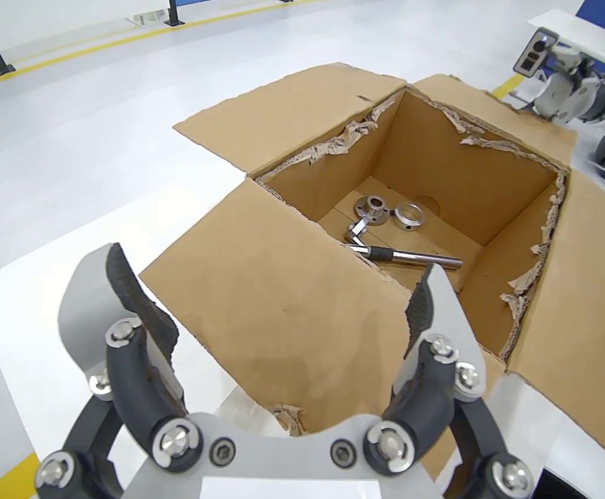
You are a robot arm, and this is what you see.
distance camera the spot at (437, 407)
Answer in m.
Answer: 0.07m
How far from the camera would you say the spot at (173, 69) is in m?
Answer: 1.98m
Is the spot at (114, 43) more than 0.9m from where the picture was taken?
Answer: Yes
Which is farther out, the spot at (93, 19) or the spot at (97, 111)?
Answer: The spot at (93, 19)
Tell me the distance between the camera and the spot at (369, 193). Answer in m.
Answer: 0.50m
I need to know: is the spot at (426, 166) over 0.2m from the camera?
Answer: Yes
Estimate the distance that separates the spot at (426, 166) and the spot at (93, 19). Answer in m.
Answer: 2.96m
